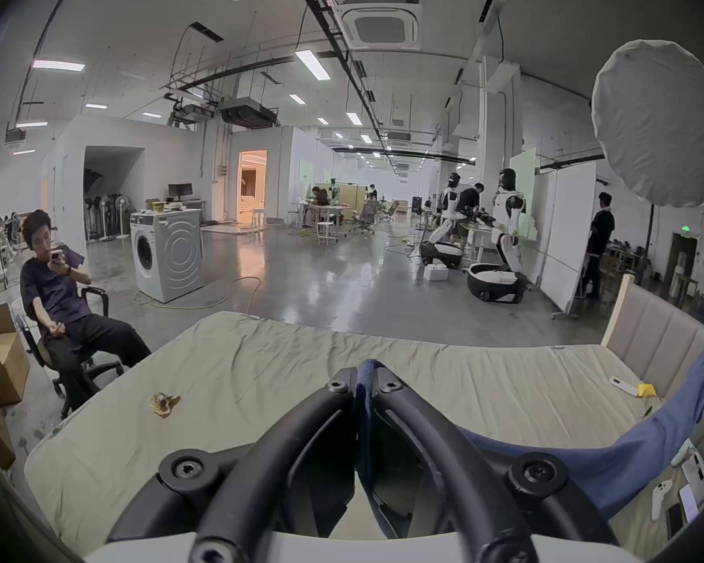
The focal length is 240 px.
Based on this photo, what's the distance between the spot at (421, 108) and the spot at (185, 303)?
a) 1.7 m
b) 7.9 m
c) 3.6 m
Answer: b)
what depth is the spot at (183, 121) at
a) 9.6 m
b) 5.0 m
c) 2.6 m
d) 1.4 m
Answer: b)
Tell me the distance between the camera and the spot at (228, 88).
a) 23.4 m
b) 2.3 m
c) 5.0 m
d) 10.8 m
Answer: c)
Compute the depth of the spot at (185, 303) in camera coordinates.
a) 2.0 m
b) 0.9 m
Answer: a)
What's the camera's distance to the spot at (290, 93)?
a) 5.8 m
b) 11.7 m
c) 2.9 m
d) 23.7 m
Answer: a)
